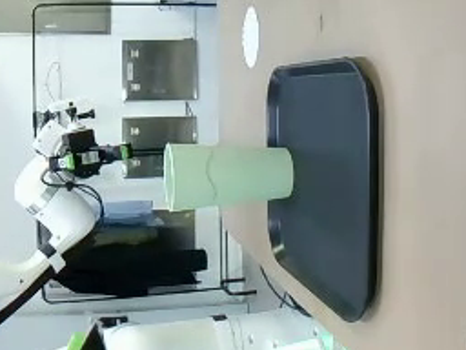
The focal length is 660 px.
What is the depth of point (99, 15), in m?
4.333
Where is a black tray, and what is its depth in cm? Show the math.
Pixel: (321, 104)
Edge pixels: (321, 63), (325, 303)
Apparent span = sqrt((325 - 321)^2 + (303 - 63)^2) = 240 px
Physical span ≈ 26.3 cm
Depth = focal length * physical span / apparent span = 660 * 26.3 / 240 = 72.3 cm
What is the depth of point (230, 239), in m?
4.605
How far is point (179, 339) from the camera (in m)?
1.088
